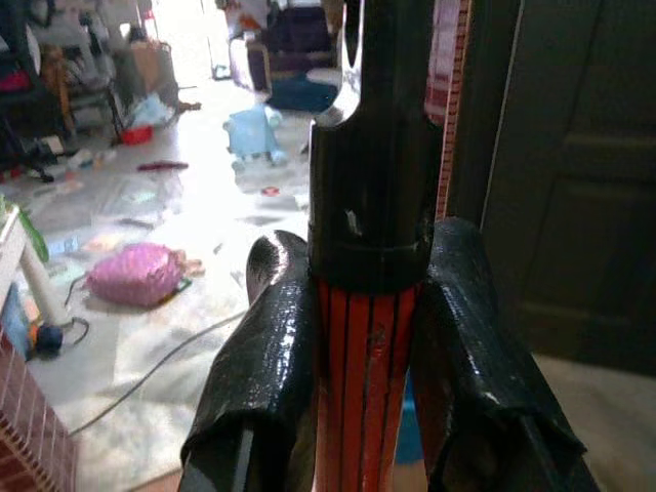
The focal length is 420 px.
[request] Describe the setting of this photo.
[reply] It is a cluttered indoor room with a pale, shiny floor.
[request] Which sits in front relative to the camera, the spot at pixel (437,347) or the spot at pixel (609,417)?
[reply] The spot at pixel (437,347).
[request] Looking at this photo, is the spot at pixel (354,148) farther from the camera than the spot at pixel (603,381)?
[reply] No.
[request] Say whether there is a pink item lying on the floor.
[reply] Yes, a pink item is lying on the floor on the left side.
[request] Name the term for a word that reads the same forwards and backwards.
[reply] A palindrome
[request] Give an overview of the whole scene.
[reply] Two black gripper fingers are on either side of an upright object with a black upper part and a red, dark-striped lower part. Behind it is a messy room with many items scattered across a pale floor and bright light coming in at the back. A dark panelled surface stands on the right.
[request] Work out how far the point at (363,390) is from the camera's viewpoint. I need it in inches.
[reply] 3.3 inches.
[request] What's the camera depth reading for the spot at pixel (395,165)? I need it in inches.
[reply] 2.5 inches.
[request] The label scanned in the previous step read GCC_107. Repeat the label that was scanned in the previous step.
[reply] GCC_107
